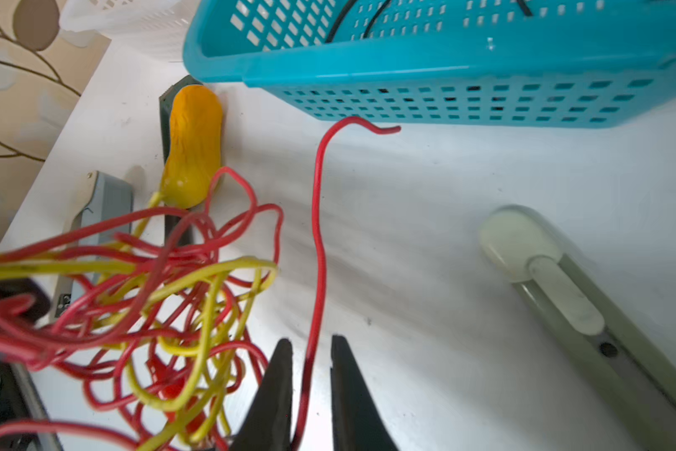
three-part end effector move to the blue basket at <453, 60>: Right: 4.6cm, then up: 8.2cm, then forward: 3.4cm.
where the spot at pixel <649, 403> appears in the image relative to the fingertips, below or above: Below.
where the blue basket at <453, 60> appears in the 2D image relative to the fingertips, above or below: Above.
